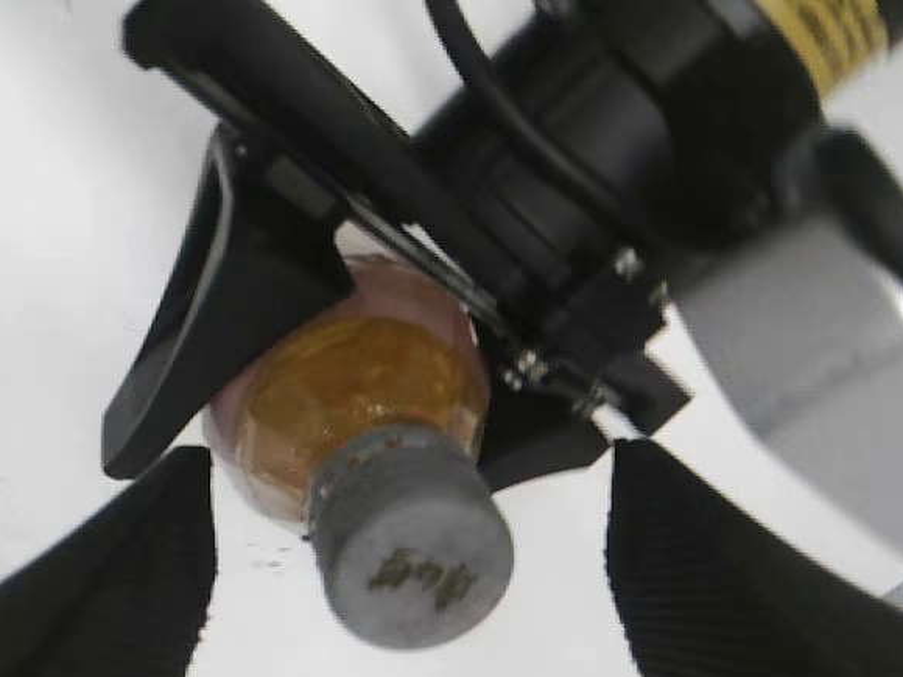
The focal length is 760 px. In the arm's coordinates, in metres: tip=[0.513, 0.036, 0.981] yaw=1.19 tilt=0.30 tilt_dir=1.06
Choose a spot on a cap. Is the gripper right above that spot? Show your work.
Cap: pixel (410, 557)
Spot straight below the gripper: (418, 505)
Offset right in the picture ≈ -0.005 m
Offset up in the picture ≈ 0.001 m
Picture right, in the arm's axes = (cos(yaw), sin(yaw)) = (cos(1.19), sin(1.19)) = (0.372, 0.928)
Picture up, in the arm's axes = (-sin(yaw), cos(yaw)) = (-0.928, 0.372)
Move = offset right × picture right + offset up × picture up = -0.005 × (0.372, 0.928) + 0.001 × (-0.928, 0.372) = (-0.003, -0.004) m
Goal = tip + move = (0.513, 0.036) + (-0.003, -0.004) = (0.510, 0.032) m
Distance to move = √((-0.003)² + (-0.004)²) = 0.005 m
Lined up (within 0.02 m)? 0.005 < 0.02, so yes
